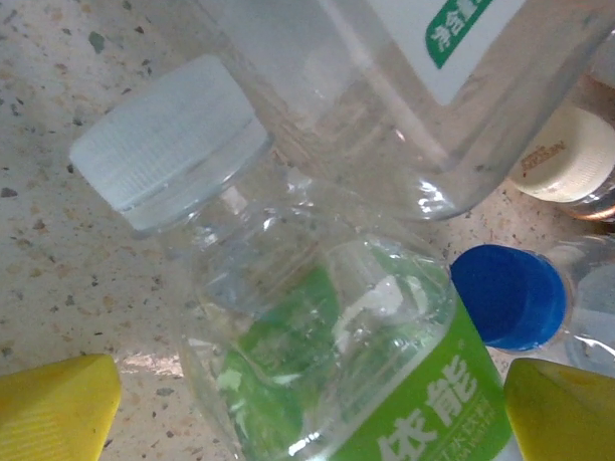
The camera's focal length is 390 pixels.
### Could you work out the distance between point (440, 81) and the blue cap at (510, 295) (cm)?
That's roughly 6.9 cm.

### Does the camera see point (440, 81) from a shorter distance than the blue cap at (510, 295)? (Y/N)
Y

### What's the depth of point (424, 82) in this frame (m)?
Its depth is about 0.069 m.

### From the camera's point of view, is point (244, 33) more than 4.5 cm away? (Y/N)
Y

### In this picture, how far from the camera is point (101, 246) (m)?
The depth is 0.097 m.

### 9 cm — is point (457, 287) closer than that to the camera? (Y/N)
N

